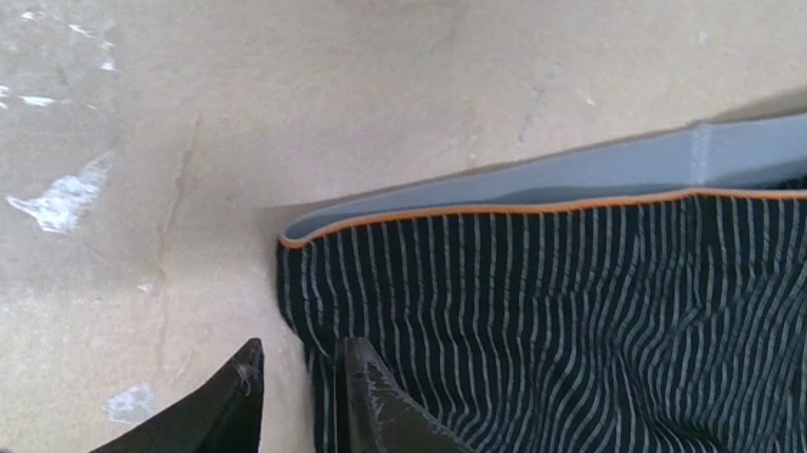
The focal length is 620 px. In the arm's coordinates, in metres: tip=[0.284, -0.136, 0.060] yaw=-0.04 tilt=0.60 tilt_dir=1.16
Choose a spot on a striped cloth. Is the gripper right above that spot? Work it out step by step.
Striped cloth: pixel (691, 331)
Going straight down, the gripper lands at: (283, 289)
Gap right in the image ~ 0.154 m
Gap up in the image ~ -0.029 m
Image right, in the arm's axes = (cos(yaw), sin(yaw)) = (cos(-0.04), sin(-0.04)) = (0.999, -0.040)
Image up, in the arm's axes = (-sin(yaw), cos(yaw)) = (0.040, 0.999)
Move = gap right * image right + gap up * image up = 0.154 * (0.999, -0.040) + (-0.029) * (0.040, 0.999) = (0.153, -0.035) m
New position = tip + move = (0.284, -0.136) + (0.153, -0.035) = (0.437, -0.171) m
Distance to move = sqrt(0.153**2 + (-0.035)**2) = 0.157 m
Lined up (within 0.02 m)? 0.157 >= 0.02, so no
